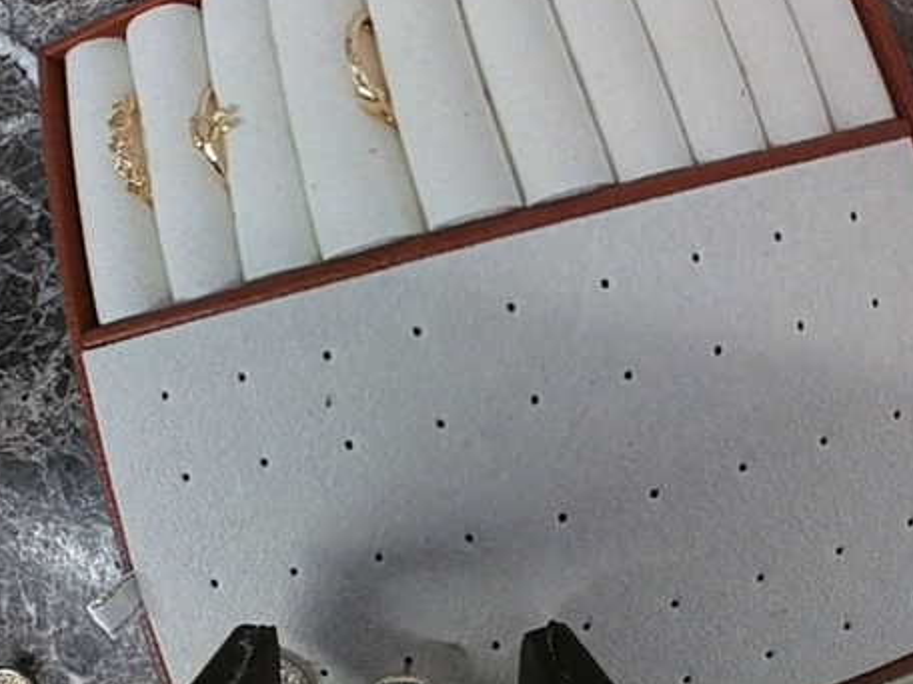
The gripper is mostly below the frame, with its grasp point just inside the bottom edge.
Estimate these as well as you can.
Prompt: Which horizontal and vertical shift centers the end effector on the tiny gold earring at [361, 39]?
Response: 0.7 cm to the left / 8.1 cm up.

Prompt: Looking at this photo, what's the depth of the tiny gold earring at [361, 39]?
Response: 10.6 cm.

